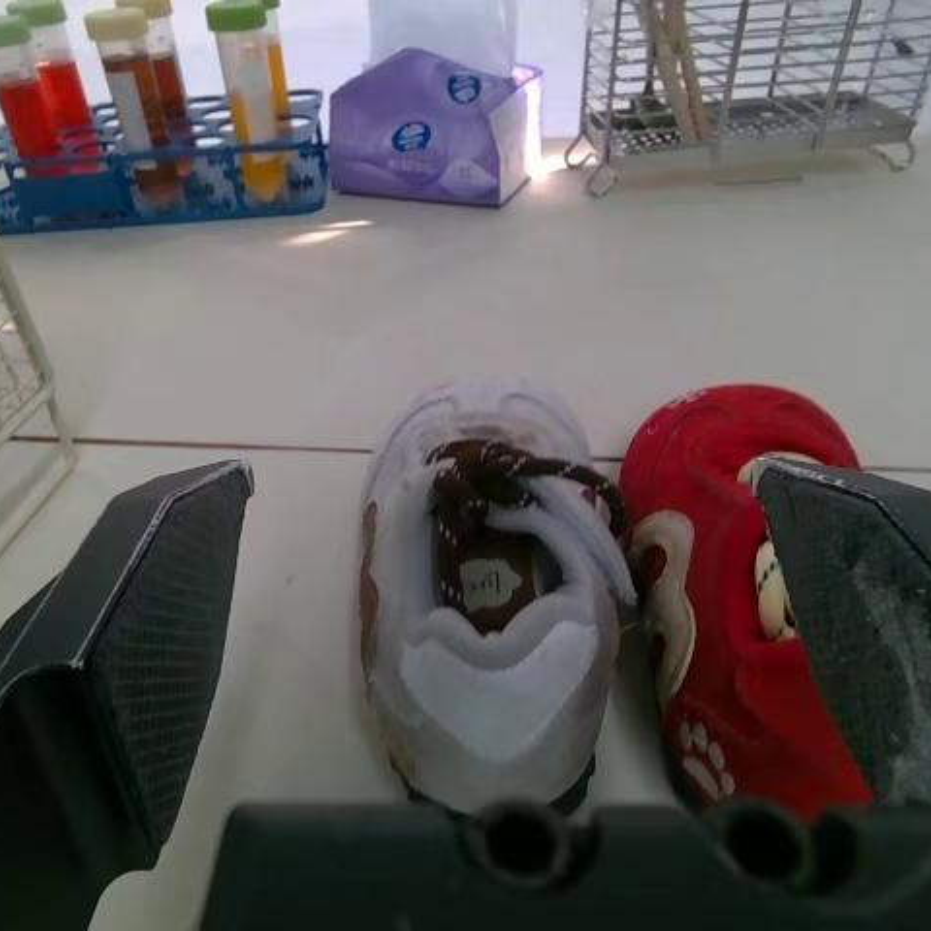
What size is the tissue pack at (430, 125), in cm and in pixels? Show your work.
Real size: about 14.2 cm
Edges: (332, 117), (537, 134)
Size in the image = sqrt((537 - 332)^2 + (134 - 117)^2) = 206 px
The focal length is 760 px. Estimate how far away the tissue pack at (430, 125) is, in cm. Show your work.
Distance = focal length * real size / size in the image = 760 * 14.2 / 206 = 52.4 cm
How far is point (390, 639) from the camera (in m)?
0.16
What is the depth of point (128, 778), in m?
0.07
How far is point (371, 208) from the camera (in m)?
0.52
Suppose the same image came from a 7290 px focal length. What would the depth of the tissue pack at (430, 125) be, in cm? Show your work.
Distance = focal length * real size / size in the image = 7290 * 14.2 / 206 = 502.5 cm
